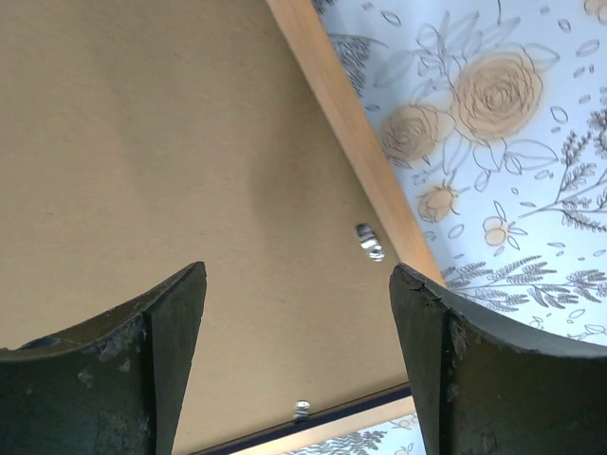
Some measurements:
Operator: What is the distance between the surface at (287, 46) and the surface at (129, 343), measured point to point?
Options: 4 inches | 8 inches | 5 inches | 2 inches
Robot: 5 inches
Operator: Tell me the distance between the camera and the surface at (287, 46).
Options: 6 inches | 10 inches | 4 inches
Robot: 6 inches
Operator: What's the distance to the surface at (476, 91) from the camera position?
Options: 13 inches | 7 inches | 25 inches
Robot: 7 inches
Operator: What's the depth of the surface at (432, 296) in this frame?
Options: 8 inches | 4 inches | 14 inches
Robot: 4 inches
